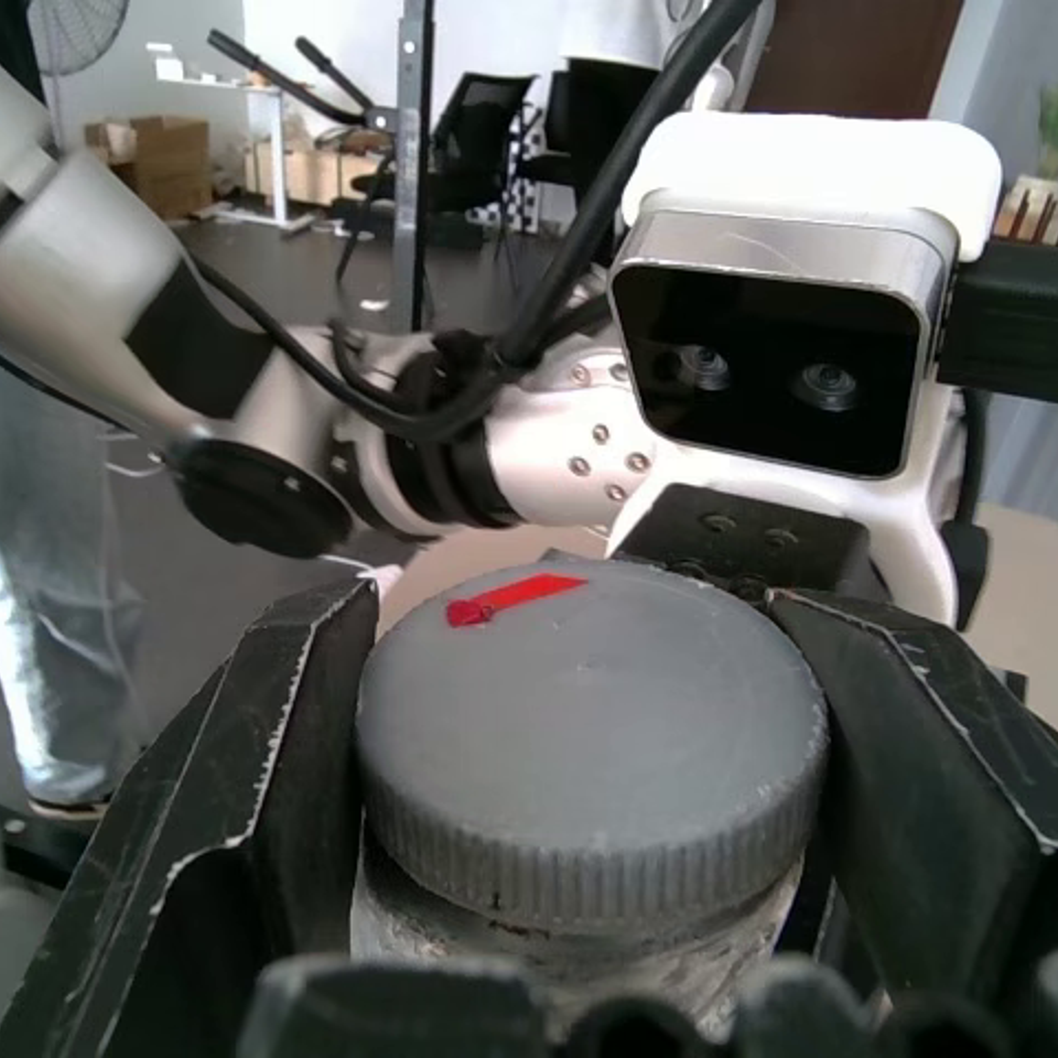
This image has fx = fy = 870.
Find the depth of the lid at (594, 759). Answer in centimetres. 7.6 cm
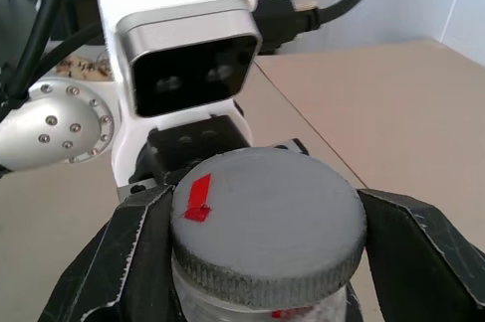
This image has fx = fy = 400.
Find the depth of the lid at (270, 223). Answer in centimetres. 8.9 cm
